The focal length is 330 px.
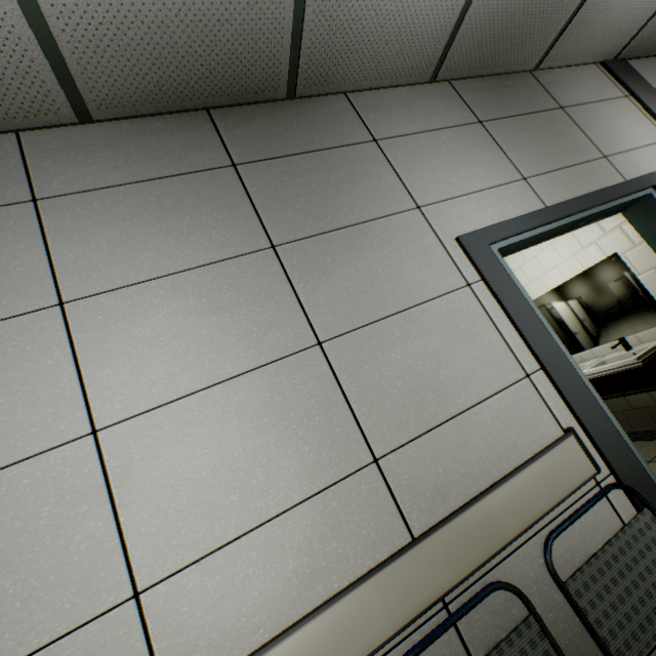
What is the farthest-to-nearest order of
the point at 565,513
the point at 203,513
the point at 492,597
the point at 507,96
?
the point at 507,96 → the point at 565,513 → the point at 492,597 → the point at 203,513

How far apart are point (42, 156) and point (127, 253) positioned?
1.98ft

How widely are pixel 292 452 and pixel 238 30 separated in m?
1.77

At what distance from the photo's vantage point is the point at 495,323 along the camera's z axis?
154cm

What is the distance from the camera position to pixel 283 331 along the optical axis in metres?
1.31

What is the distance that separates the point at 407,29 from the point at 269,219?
52.2 inches

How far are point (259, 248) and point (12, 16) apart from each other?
3.57 feet

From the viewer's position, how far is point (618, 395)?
3186 mm

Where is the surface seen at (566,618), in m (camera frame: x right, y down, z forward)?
(0.82, 1.00, 1.13)

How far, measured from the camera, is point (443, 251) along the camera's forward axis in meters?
1.64

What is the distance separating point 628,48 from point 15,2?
4135 mm

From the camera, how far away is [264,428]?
1164 mm

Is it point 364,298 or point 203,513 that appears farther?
point 364,298

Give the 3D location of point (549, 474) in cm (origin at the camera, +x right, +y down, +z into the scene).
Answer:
(86, 57, 127)

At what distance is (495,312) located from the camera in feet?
5.15

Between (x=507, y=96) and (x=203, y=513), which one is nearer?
(x=203, y=513)

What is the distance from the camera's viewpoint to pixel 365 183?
171 cm

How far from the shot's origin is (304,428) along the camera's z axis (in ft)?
3.91

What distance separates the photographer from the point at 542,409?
142 centimetres

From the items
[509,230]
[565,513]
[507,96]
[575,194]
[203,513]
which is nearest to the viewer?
[203,513]

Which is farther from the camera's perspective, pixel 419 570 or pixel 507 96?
pixel 507 96

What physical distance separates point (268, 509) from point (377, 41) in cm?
227

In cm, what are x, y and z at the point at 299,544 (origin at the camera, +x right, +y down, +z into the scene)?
(-9, 70, 106)
